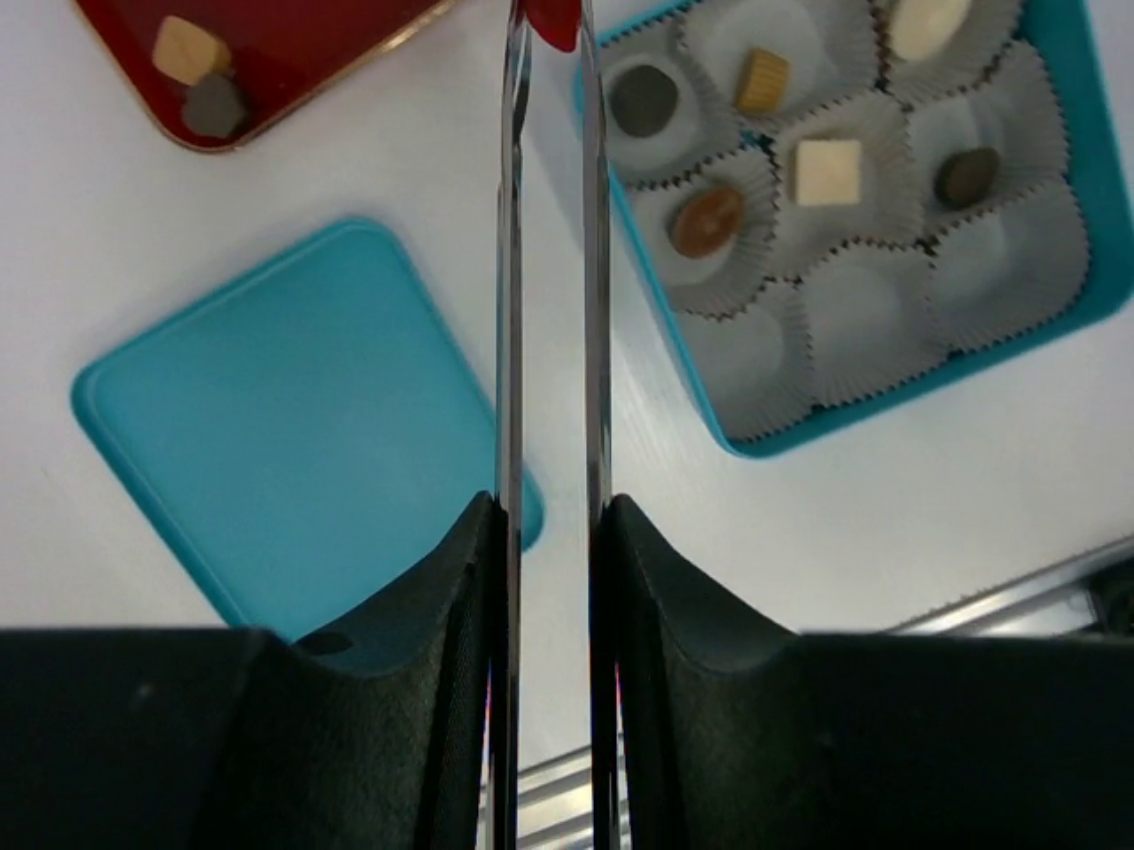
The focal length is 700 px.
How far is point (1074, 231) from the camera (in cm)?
29.9
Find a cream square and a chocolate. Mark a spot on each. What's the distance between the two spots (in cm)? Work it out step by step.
Cream square: pixel (828, 163), depth ≈ 30.1 cm
Chocolate: pixel (644, 96), depth ≈ 29.7 cm
Difference in the image plane ≈ 8.5 cm
Depth difference = 30.1 - 29.7 = 0.4 cm
Total distance = √(difference in the image plane² + depth difference²) = √(8.5² + 0.4²) = 8.5 cm
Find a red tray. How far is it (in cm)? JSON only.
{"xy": [293, 45], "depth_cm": 30.4}
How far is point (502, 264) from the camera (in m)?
0.330
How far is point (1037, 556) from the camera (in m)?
0.371
